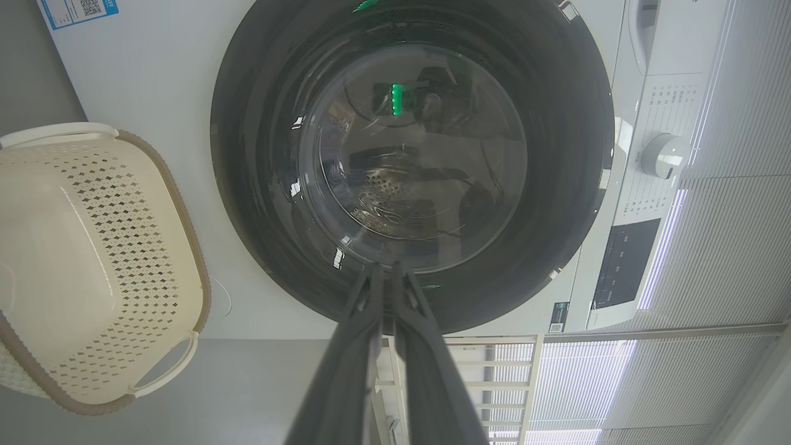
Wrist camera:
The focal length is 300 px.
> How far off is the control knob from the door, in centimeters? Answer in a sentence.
The actual distance between the door and the control knob is close to 54.1 centimetres.
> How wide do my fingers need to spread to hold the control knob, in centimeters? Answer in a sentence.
The control knob is approximately 5.6 centimetres in width.
